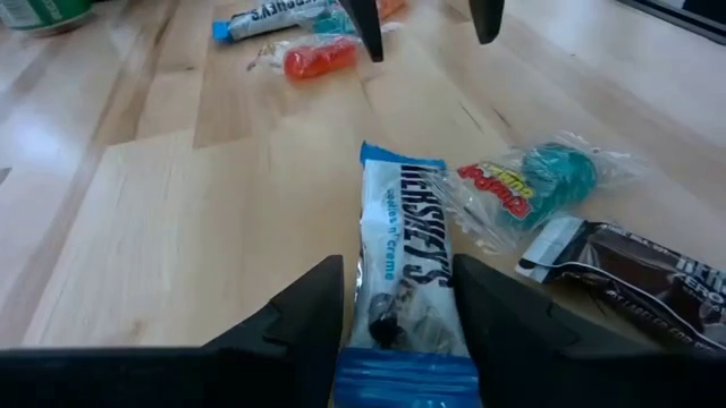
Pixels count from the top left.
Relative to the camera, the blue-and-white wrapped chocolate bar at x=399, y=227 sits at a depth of 4 inches.
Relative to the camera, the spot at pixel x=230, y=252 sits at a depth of 5 inches.
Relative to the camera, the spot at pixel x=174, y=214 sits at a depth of 5 inches.
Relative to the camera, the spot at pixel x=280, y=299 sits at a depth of 3 inches.
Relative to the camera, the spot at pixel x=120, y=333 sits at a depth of 4 inches.
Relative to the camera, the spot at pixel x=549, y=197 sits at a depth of 4 inches.
